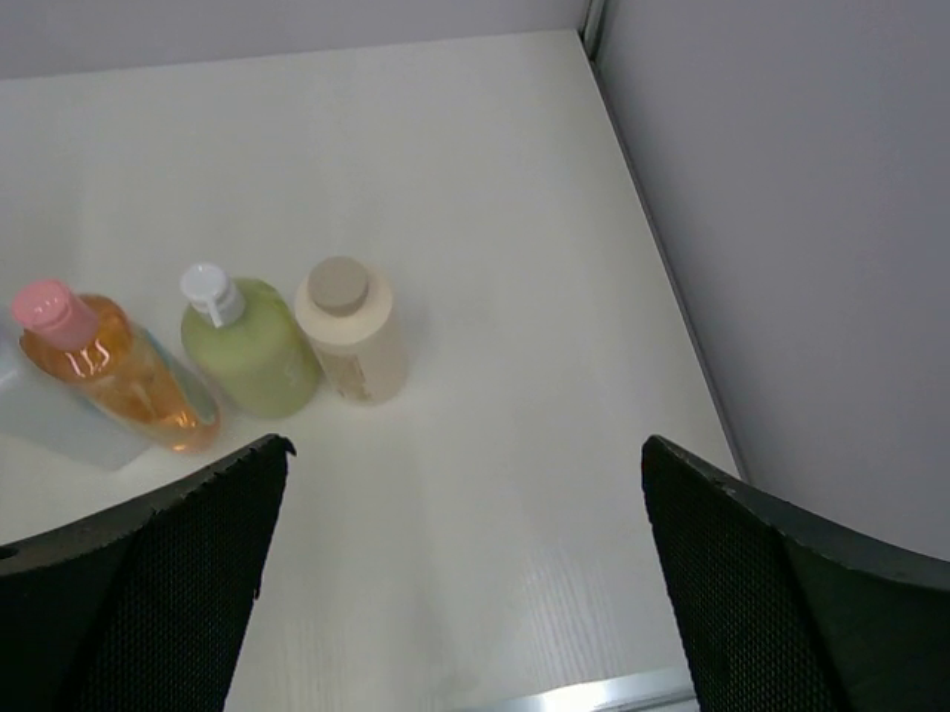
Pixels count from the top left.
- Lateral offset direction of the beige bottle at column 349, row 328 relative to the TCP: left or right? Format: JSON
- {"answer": "left"}
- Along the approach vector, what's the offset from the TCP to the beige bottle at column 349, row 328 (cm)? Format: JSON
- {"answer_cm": 18.8}
